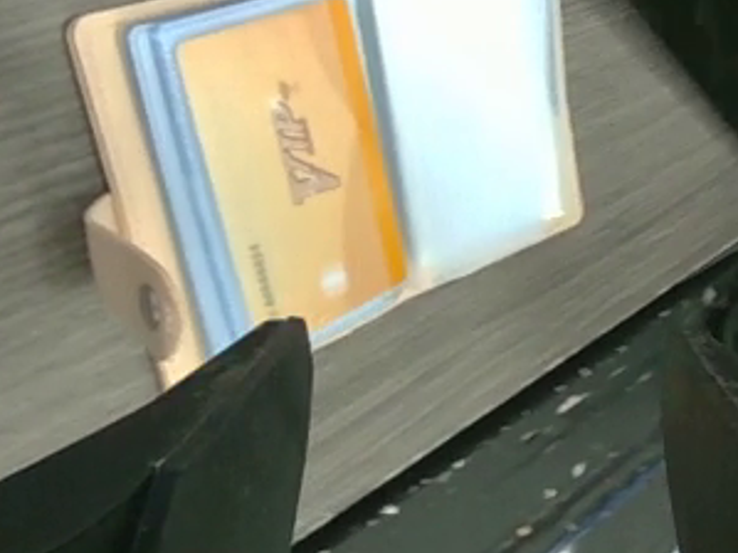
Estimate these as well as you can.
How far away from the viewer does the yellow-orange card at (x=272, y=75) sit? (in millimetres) 275 mm
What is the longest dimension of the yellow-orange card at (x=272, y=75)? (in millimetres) 85 mm
